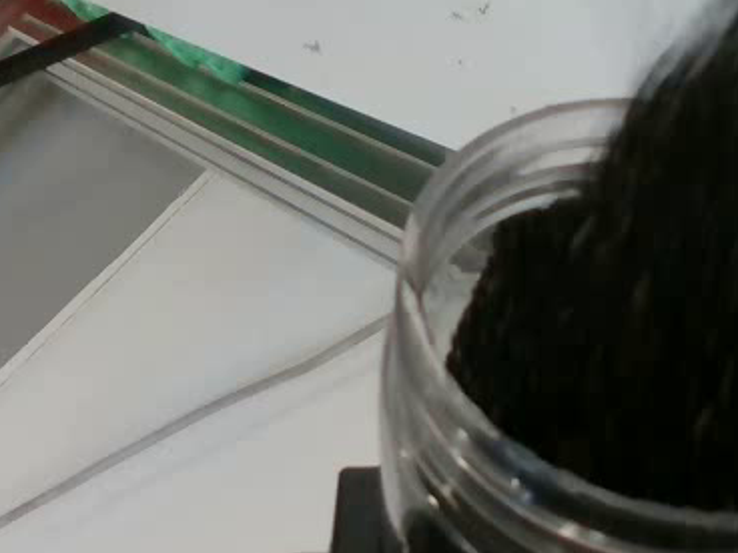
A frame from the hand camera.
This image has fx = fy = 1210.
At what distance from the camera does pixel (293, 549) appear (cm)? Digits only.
69.6
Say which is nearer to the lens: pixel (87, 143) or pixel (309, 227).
pixel (309, 227)
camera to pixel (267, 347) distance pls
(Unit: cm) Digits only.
80.5
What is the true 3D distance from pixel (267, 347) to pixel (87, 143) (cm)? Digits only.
33.2
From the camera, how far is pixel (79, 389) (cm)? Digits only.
84.5
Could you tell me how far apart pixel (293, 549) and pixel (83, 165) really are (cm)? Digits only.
45.4
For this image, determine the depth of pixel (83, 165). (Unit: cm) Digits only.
101.8
